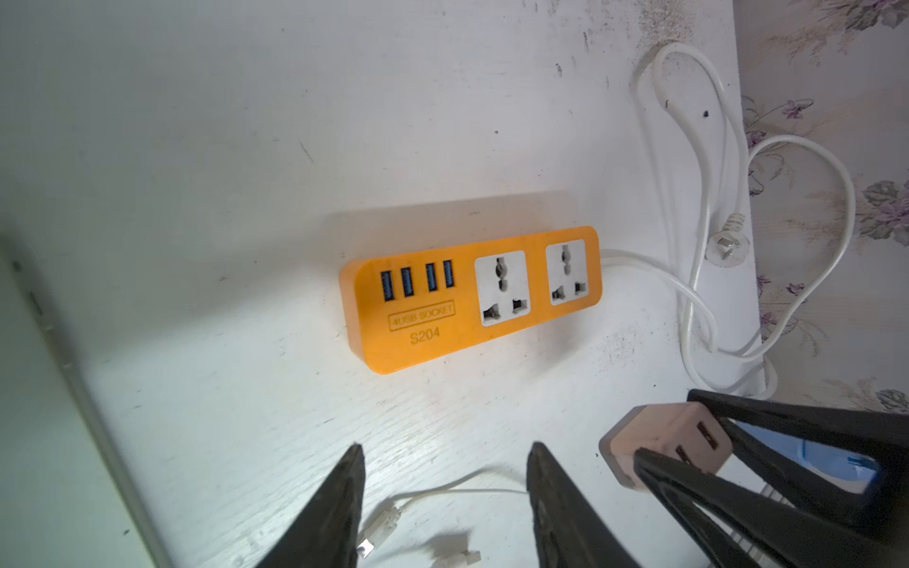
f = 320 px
(1) How much does the wrist need to advance for the fingertips to be even with the orange power strip at x=431, y=302? In m, please. Roughly is fine. Return JSON.
Solution: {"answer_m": 0.07}
(2) To grab the small connector at x=380, y=529, do I steer left or right? Return JSON.
Solution: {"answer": "left"}
(3) Approach-axis distance from fingertips to the small connector at x=380, y=529, please. In m, please. Roughly is fine. Return JSON.
Solution: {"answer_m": 0.03}
(4) L/R offset to the orange power strip at x=431, y=302 from the tips? In m, please. Roughly is fine. Return JSON. Count right as positive.
Solution: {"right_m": -0.01}
